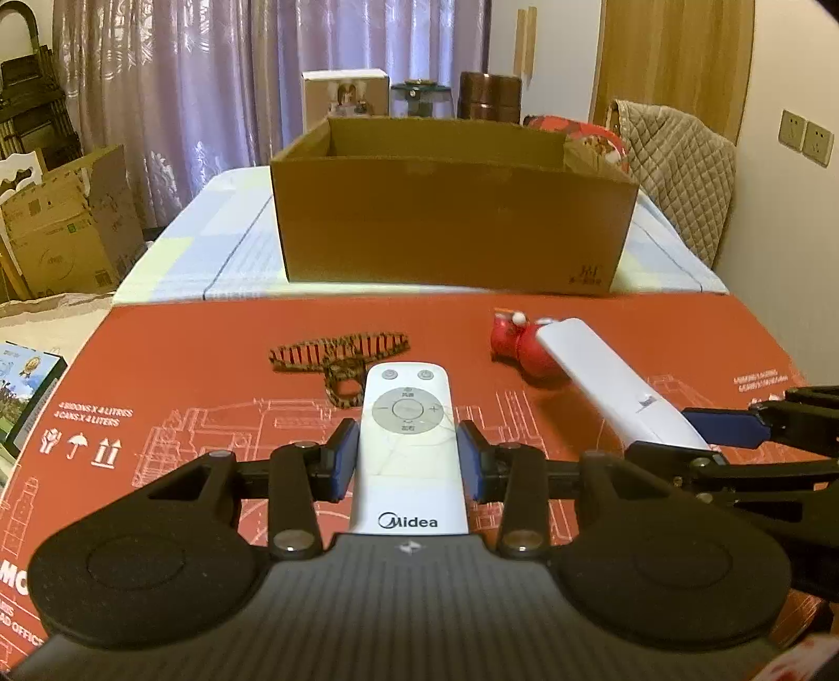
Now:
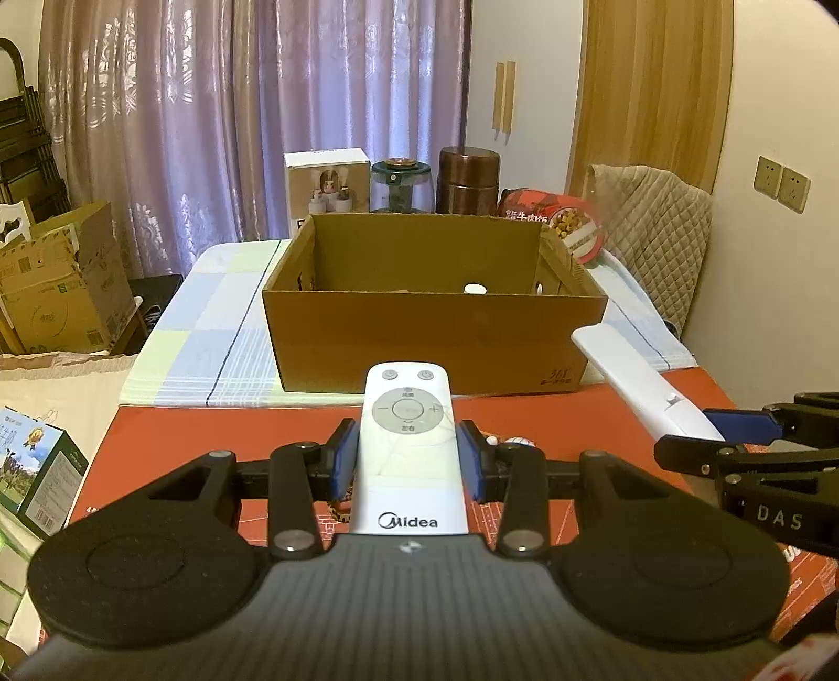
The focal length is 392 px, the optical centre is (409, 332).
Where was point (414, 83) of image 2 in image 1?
[434, 31]
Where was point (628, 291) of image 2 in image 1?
[654, 221]
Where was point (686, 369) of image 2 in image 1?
[718, 294]
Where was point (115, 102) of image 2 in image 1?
[131, 55]
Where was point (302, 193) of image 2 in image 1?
[318, 105]
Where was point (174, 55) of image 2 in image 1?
[191, 6]
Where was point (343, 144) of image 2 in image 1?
hidden
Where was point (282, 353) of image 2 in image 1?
[287, 234]
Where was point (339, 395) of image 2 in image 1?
[347, 283]
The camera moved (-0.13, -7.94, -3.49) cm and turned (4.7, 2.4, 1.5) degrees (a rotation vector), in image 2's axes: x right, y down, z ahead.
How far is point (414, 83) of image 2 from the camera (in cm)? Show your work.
Match in image 1: (434, 31)
Lens distortion: too large to triangulate
Depth ≈ 124.8 cm
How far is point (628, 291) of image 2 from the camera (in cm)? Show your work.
Match in image 1: (654, 221)
Lens distortion: too large to triangulate
Depth ≈ 62.0 cm
